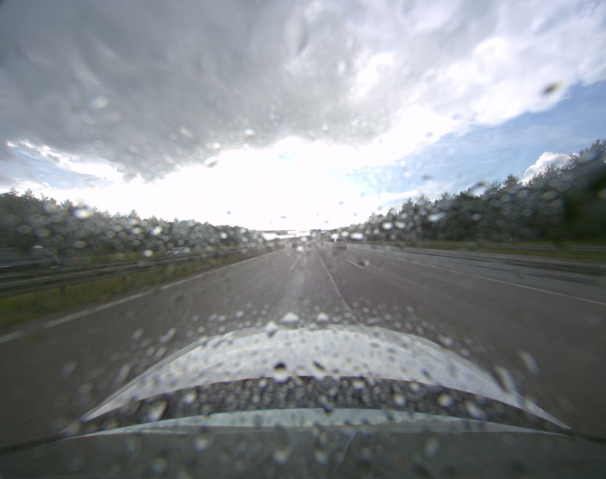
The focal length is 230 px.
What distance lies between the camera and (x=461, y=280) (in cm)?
804

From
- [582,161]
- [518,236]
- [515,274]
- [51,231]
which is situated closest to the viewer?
[515,274]

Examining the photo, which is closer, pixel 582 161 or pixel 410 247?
pixel 582 161

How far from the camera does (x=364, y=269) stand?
458 inches

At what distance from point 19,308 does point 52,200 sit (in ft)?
214

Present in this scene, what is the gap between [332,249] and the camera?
3394 cm

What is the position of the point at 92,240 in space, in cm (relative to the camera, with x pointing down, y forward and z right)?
(62, 5810, -5501)

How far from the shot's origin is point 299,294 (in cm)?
638

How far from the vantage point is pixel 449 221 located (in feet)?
142

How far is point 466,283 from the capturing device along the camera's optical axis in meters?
7.64

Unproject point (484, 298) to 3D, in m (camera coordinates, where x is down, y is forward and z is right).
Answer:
(1.49, 5.70, 4.46)

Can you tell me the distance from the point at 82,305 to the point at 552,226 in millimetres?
39922

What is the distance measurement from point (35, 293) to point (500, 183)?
2440 inches

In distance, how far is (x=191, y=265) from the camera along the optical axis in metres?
14.2

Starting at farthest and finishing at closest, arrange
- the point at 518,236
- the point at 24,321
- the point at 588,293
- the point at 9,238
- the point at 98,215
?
the point at 98,215 → the point at 9,238 → the point at 518,236 → the point at 588,293 → the point at 24,321

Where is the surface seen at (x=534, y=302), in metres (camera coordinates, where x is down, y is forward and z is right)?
(1.46, 5.24, 5.24)

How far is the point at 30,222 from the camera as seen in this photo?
133 feet

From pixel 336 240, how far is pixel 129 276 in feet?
95.2

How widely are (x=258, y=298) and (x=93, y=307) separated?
4.02m

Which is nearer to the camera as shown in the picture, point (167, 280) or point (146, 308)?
point (146, 308)

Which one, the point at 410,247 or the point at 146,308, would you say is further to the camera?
the point at 410,247

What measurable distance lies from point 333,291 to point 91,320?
5.61m

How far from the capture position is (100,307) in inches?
218
